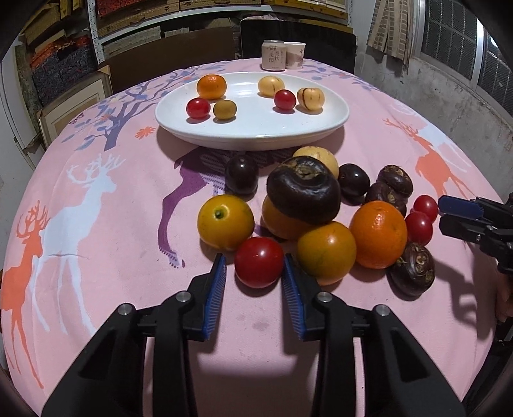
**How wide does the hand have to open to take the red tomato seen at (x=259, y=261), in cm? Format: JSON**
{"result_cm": 2.9}

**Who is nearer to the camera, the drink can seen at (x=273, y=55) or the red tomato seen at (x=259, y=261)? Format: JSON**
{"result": "red tomato"}

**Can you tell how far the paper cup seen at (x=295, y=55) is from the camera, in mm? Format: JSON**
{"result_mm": 412}

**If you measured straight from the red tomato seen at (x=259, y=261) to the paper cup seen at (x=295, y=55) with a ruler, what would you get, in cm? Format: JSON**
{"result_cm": 56.6}

